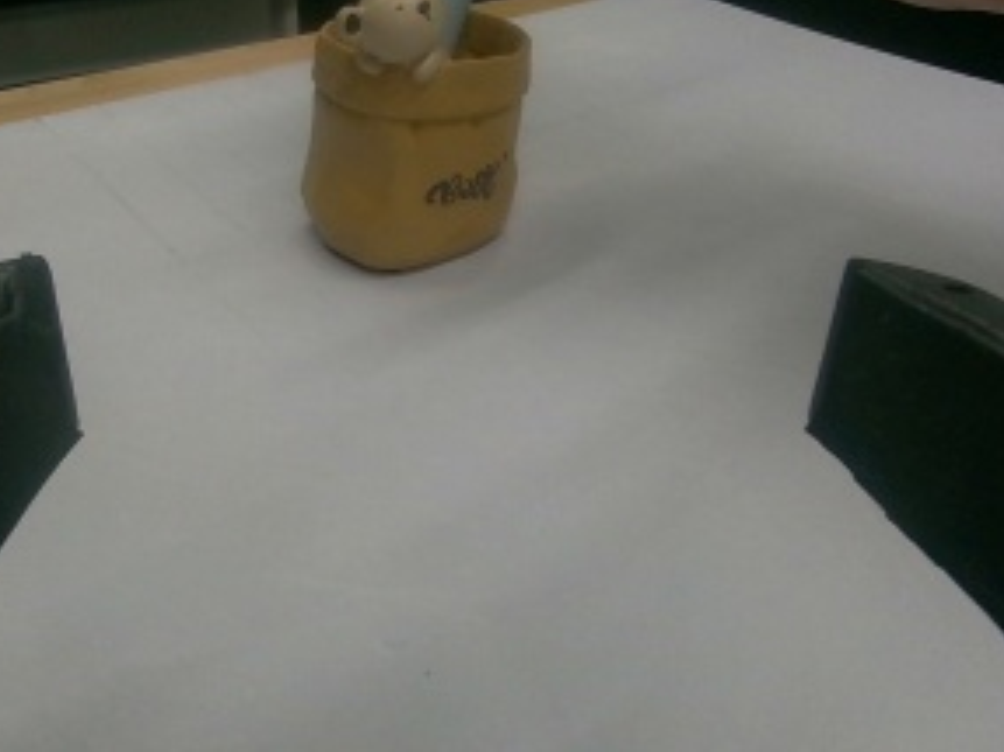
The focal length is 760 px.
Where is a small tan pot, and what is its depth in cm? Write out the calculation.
Location: (411, 159)
Edges: (311, 129), (513, 148)
Size in the image = √((513 - 311)² + (148 - 129)²) = 203 px
True size ≈ 7.4 cm
Depth = focal length × true size / size in the image = 760 × 7.4 / 203 = 27.7 cm
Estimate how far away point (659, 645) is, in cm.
17.4
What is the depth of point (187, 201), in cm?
32.4
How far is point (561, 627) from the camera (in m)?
0.176
